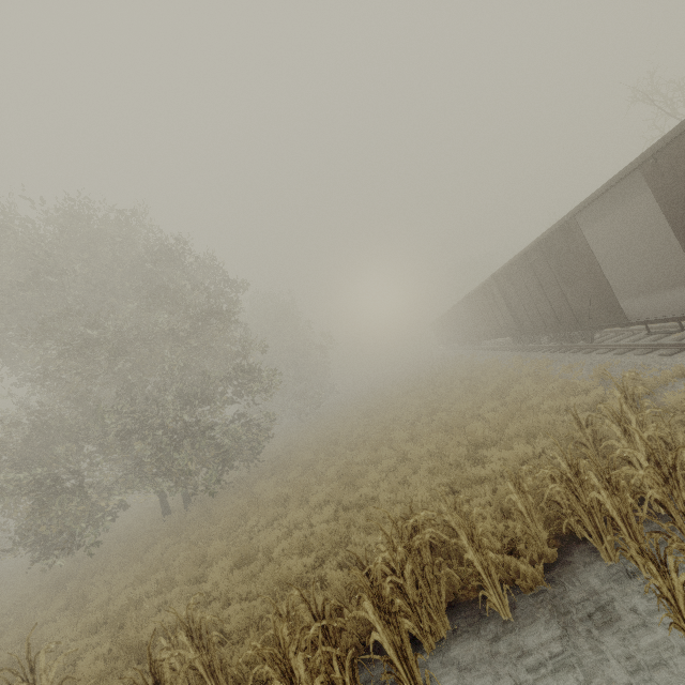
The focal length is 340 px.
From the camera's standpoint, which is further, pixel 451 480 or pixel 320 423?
pixel 320 423

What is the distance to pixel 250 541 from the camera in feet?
35.3

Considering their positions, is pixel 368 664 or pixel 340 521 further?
pixel 340 521

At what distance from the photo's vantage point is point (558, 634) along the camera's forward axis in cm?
416

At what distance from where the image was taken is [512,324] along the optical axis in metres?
19.0

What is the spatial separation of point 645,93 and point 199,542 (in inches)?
1129

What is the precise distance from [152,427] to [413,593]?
1278 cm

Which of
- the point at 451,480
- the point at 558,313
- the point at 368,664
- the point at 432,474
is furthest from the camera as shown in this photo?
the point at 558,313

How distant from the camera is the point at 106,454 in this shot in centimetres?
1467

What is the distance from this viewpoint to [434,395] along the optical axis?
2109cm

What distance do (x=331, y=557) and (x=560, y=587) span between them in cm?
425

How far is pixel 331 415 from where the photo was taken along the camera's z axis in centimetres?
3484

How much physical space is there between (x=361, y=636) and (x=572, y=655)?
2.82 meters

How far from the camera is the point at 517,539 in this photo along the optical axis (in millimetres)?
5703

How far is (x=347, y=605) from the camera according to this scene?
6.02 metres

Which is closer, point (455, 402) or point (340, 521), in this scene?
point (340, 521)

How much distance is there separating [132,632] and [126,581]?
4.81 metres

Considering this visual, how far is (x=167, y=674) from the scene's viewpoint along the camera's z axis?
13.3 ft

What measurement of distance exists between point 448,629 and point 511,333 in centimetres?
1772

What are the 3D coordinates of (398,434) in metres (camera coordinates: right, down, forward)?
(2.30, 3.75, 14.02)

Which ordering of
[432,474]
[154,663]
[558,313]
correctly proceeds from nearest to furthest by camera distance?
[154,663] → [432,474] → [558,313]

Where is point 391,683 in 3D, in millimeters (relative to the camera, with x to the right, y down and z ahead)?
(630, 4409, 4430)
